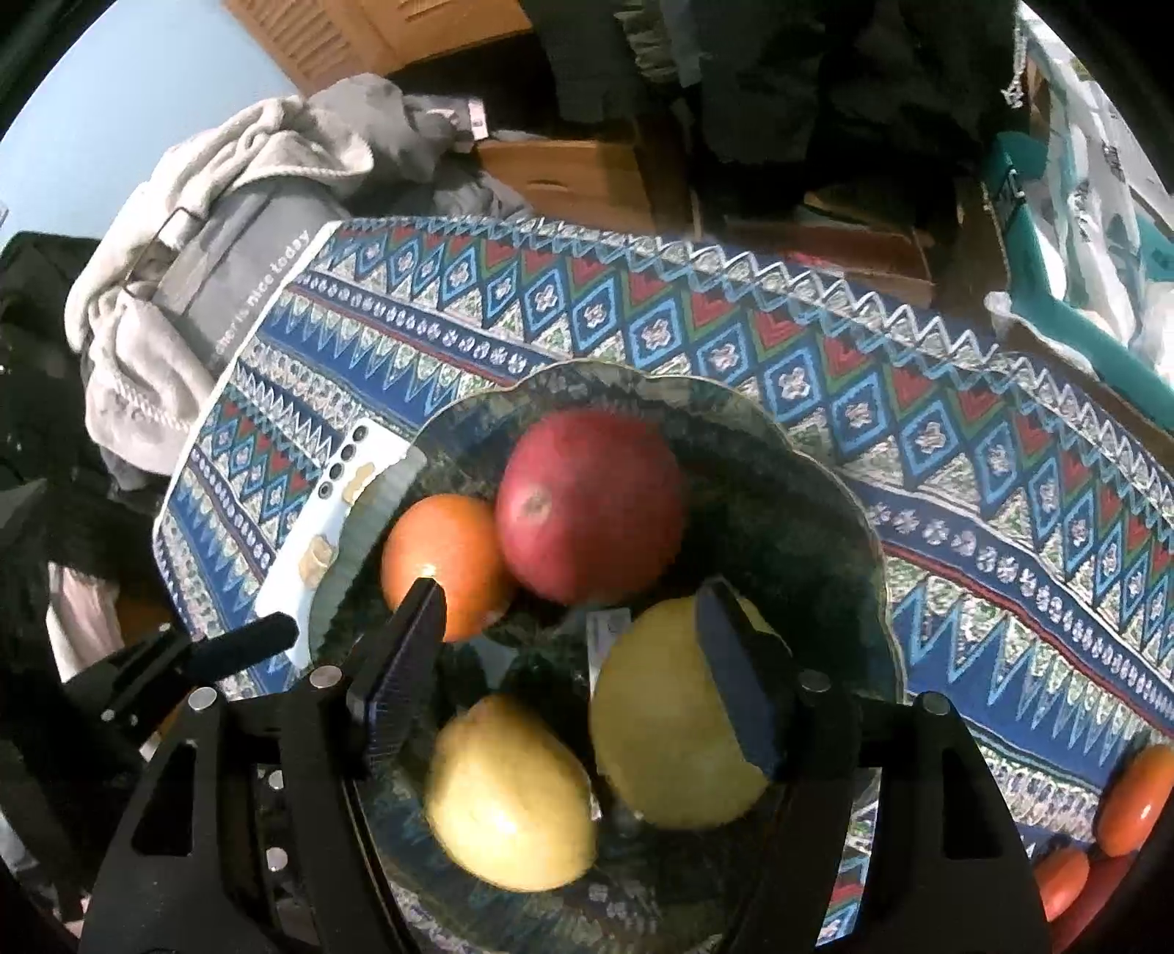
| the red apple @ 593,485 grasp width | 66 millimeters |
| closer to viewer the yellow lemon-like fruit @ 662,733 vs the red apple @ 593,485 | the yellow lemon-like fruit |
